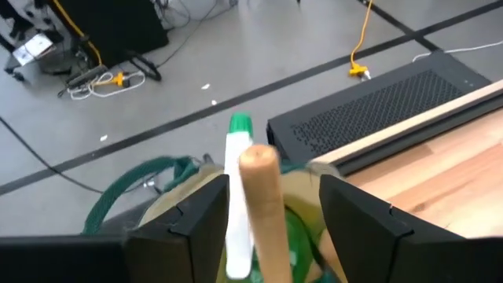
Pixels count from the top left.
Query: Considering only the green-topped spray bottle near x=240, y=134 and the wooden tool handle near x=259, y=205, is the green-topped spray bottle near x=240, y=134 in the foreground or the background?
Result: the background
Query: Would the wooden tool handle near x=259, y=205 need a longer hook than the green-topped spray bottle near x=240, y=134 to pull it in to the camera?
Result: no
